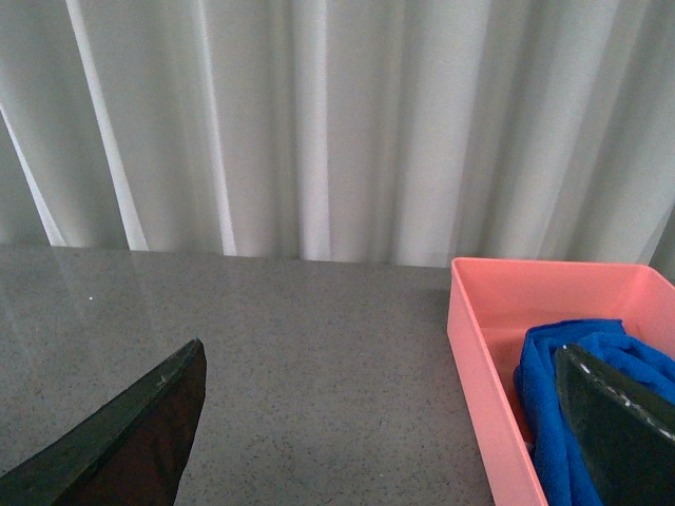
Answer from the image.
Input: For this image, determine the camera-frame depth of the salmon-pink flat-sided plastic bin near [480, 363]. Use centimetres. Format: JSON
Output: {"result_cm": 38.5}
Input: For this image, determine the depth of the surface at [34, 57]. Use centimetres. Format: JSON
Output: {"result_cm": 59.0}
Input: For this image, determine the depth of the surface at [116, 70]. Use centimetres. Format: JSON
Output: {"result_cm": 57.0}
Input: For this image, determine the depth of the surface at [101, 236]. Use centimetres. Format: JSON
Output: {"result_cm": 75.4}
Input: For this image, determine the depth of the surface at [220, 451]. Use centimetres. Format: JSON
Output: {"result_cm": 39.5}
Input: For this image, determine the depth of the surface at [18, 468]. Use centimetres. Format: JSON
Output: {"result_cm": 6.3}
